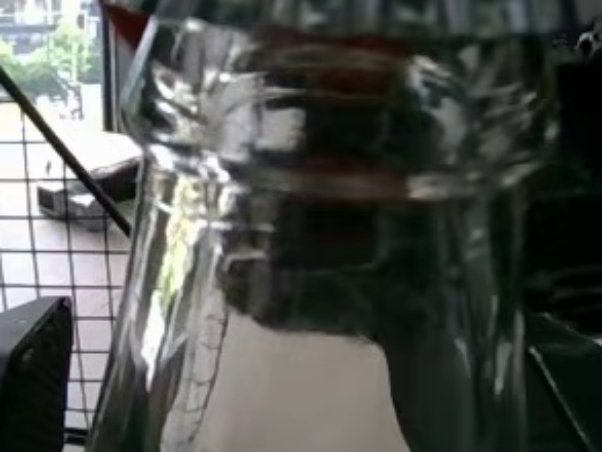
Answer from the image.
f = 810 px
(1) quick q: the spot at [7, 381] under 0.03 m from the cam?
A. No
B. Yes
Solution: A
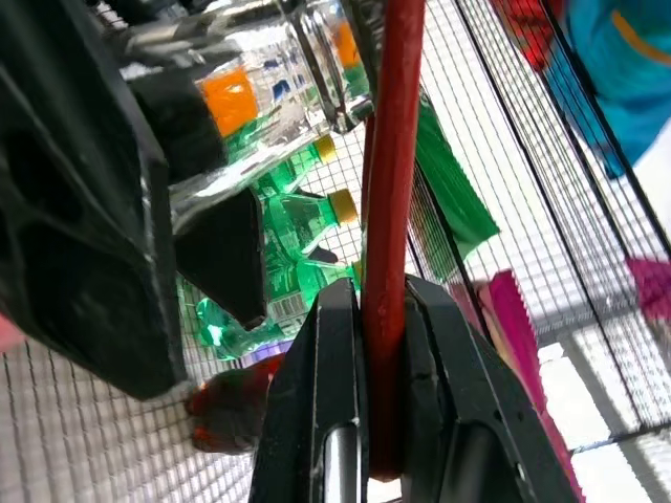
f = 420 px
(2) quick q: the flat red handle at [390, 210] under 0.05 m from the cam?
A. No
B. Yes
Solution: A
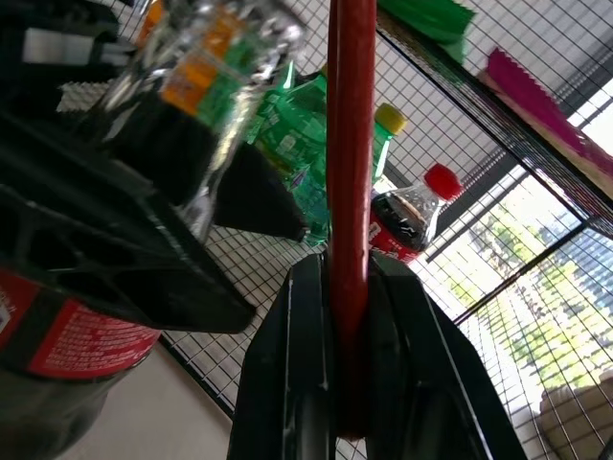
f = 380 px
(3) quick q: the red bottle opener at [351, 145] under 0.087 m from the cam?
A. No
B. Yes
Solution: B
